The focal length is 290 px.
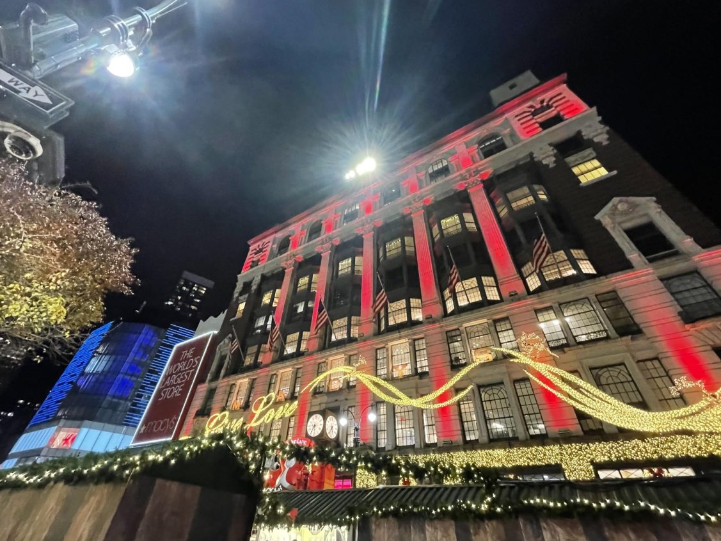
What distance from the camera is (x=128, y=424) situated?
219ft

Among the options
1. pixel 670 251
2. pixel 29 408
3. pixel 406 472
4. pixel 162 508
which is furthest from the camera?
pixel 29 408

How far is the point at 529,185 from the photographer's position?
23.3 metres

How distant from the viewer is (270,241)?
4358cm

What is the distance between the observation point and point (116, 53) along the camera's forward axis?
61.1 feet

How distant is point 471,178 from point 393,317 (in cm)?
1533

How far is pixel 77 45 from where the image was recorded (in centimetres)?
1857

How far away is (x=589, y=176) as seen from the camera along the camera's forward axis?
2217 cm

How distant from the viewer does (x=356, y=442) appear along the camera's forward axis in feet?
58.4

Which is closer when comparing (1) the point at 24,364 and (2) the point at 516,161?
(2) the point at 516,161

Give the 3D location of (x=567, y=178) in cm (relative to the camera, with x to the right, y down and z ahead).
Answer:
(1564, -692, 2264)

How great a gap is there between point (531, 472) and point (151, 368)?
87471 millimetres

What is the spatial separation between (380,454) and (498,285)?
13.6 m

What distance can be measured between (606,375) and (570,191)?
43.4ft

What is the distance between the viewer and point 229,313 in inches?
1477

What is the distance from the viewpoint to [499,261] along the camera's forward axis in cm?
2151

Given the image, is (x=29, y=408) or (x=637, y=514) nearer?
(x=637, y=514)

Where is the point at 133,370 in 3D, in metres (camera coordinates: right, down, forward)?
(-56.81, 24.92, 71.93)

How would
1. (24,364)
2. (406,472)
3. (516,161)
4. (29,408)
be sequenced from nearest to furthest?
(406,472) → (516,161) → (24,364) → (29,408)

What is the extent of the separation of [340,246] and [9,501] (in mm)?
29825

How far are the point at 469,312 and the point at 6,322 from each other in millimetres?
22948

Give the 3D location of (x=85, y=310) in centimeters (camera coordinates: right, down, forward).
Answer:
(-1198, 175, 1247)
